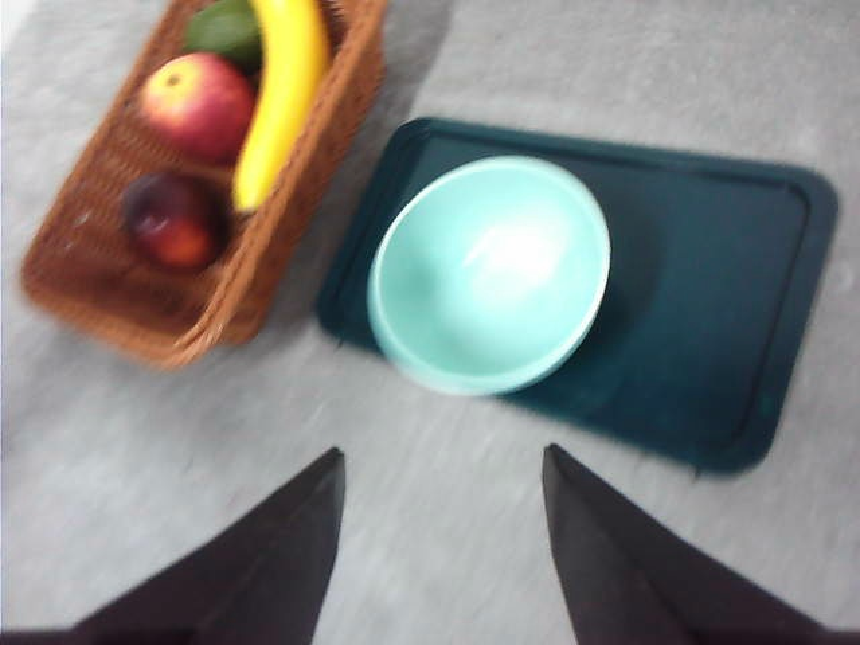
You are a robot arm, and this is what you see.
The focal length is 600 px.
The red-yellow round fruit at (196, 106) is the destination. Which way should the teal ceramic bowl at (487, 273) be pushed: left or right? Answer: left
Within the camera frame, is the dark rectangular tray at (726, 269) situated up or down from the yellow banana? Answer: down
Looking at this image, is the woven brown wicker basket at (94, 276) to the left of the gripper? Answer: yep
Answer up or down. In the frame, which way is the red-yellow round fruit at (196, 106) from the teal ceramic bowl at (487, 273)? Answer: up
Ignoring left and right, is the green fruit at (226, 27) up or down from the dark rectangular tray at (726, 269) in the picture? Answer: up
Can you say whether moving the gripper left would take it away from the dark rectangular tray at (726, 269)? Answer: yep
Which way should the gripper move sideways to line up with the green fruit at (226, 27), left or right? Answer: left
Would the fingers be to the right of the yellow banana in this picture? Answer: yep
